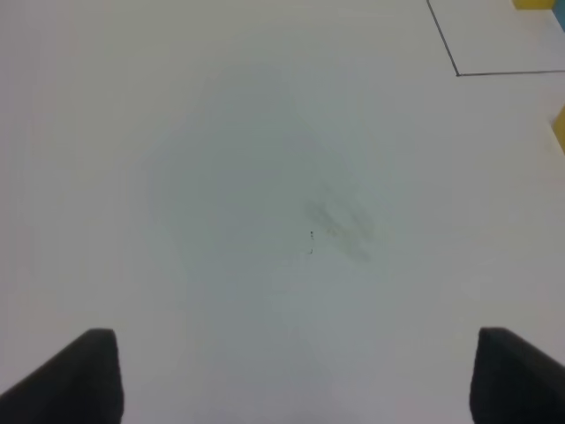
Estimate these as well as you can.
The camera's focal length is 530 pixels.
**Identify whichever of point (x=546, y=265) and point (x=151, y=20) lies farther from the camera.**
Point (x=151, y=20)

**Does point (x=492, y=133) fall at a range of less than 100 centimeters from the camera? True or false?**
True

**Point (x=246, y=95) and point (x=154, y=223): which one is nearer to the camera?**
Point (x=154, y=223)

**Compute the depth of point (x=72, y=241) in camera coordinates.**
40.6 centimeters

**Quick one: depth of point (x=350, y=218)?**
42.7 centimeters

